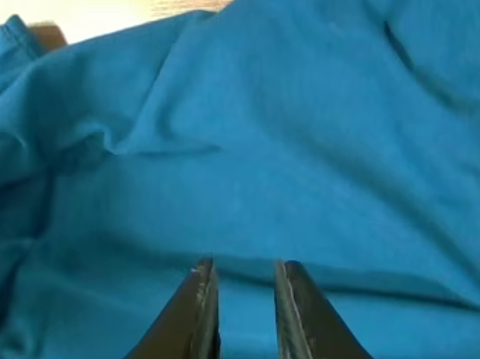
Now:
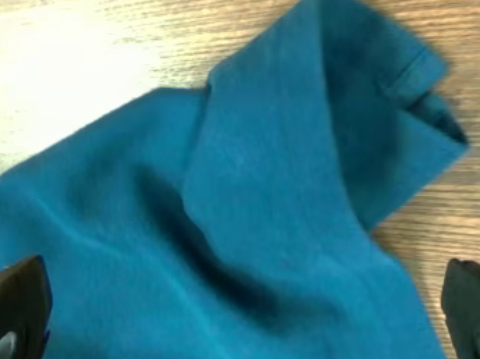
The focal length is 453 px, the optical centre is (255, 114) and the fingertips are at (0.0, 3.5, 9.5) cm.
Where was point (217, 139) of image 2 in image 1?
out of view
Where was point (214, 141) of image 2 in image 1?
out of view
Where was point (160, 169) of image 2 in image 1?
[373, 2]
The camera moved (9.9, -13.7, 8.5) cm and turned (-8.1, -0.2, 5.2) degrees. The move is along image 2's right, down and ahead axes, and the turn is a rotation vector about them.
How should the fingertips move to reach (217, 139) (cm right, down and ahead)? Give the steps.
Match in image 1: out of view, so can't triangulate
Depth ≈ 17.6 cm
Right of the camera = (x − centre x) × depth ÷ focal length = (217 − 255) × 17.6 ÷ 453 = -1.5 cm
Down from the camera = (y − centre y) × depth ÷ focal length = (139 − 114) × 17.6 ÷ 453 = 1.0 cm
Offset = (right, down, depth) − fingertips = (-1.5, 1.0, 17.6) − (0.0, 3.5, 9.5) = (-1.5, -2.5, 8.1) cm
Between the fingers? no
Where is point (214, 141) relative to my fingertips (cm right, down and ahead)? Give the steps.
Match in image 1: out of view, so can't triangulate
Depth ≈ 17.7 cm
Right of the camera = (x − centre x) × depth ÷ focal length = (214 − 255) × 17.7 ÷ 453 = -1.6 cm
Down from the camera = (y − centre y) × depth ÷ focal length = (141 − 114) × 17.7 ÷ 453 = 1.1 cm
Offset = (right, down, depth) − fingertips = (-1.6, 1.1, 17.7) − (0.0, 3.5, 9.5) = (-1.6, -2.4, 8.2) cm
Between the fingers? no
